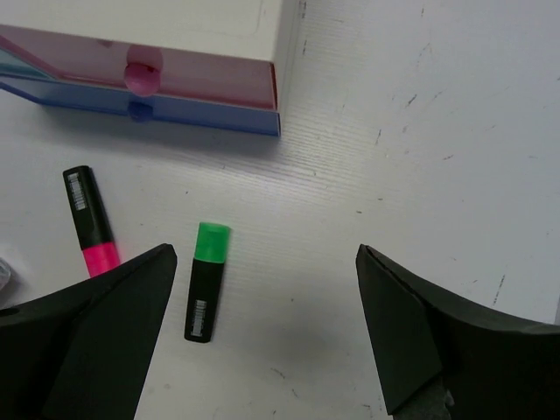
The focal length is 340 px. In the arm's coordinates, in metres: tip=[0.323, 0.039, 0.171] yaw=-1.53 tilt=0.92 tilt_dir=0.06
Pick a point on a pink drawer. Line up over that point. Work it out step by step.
Pink drawer: at (241, 82)
Going straight down, the gripper lands at: (278, 240)
Error right in the image ≈ -0.015 m
Error up in the image ≈ 0.087 m
Image right, in the arm's axes = (cos(yaw), sin(yaw)) = (cos(-1.53), sin(-1.53)) = (0.041, -0.999)
Image up, in the arm's axes = (-sin(yaw), cos(yaw)) = (0.999, 0.041)
Move = error right × image right + error up × image up = -0.015 × (0.041, -0.999) + 0.087 × (0.999, 0.041) = (0.086, 0.019) m
Target = tip + move = (0.323, 0.039) + (0.086, 0.019) = (0.409, 0.058) m
Length of the move = √(0.086² + 0.019²) = 0.088 m
Lined up to begin with (within 0.02 m)? 0.088 ≥ 0.02, so no
